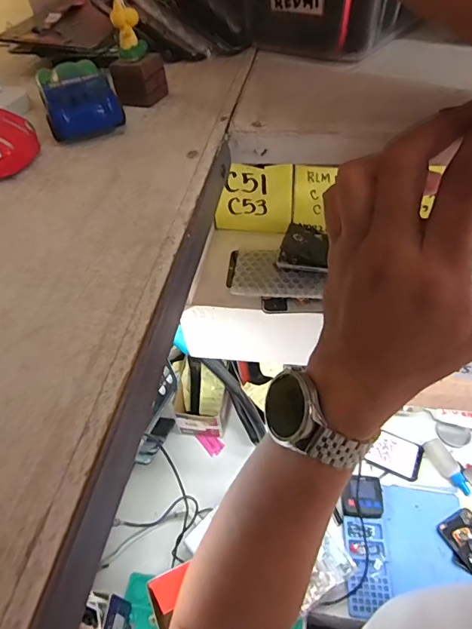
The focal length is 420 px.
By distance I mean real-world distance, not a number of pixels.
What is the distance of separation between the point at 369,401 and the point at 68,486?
0.180 meters

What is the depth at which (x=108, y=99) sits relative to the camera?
22.6cm

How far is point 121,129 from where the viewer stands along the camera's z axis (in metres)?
0.239

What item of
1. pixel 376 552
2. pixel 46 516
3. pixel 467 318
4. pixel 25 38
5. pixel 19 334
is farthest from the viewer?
pixel 376 552

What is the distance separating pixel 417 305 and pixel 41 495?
6.93 inches

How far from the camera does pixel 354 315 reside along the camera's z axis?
0.763ft

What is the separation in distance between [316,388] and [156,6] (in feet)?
0.931

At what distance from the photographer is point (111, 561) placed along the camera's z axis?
0.757 m

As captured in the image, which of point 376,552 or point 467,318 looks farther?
point 376,552

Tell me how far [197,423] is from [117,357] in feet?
2.552

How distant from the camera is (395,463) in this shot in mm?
840

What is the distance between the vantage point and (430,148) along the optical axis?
190 millimetres

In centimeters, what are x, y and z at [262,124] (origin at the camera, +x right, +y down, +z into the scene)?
(1.4, -10.2, 22.9)

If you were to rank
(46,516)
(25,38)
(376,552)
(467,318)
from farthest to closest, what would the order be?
1. (376,552)
2. (25,38)
3. (467,318)
4. (46,516)

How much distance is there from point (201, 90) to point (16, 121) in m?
0.115

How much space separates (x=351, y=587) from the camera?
70.9 cm

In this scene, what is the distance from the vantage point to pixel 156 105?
25.8cm

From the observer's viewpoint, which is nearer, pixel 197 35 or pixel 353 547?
pixel 197 35

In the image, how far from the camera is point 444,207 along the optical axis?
195mm

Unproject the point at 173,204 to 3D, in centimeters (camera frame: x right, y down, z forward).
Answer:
(-2.7, -4.8, 18.6)

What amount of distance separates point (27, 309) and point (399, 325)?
6.68 inches

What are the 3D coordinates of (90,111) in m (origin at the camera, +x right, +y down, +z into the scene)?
(-0.077, -0.107, 0.224)

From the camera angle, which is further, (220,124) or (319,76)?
(319,76)
